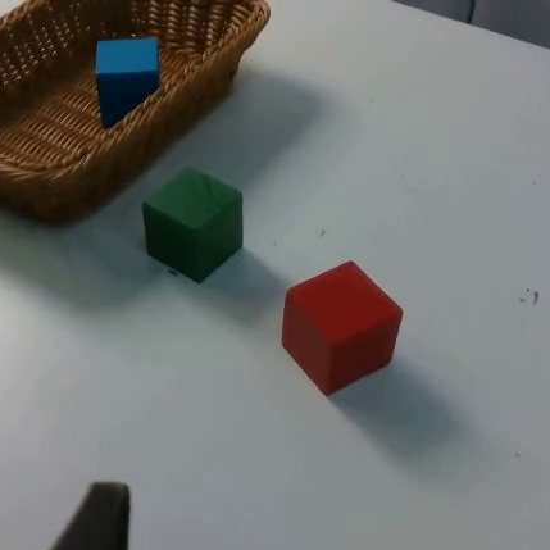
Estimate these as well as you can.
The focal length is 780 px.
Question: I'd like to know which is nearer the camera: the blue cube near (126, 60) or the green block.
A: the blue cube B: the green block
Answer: B: the green block

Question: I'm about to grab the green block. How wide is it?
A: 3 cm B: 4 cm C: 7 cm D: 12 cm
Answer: C: 7 cm

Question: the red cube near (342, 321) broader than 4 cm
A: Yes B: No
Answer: A: Yes

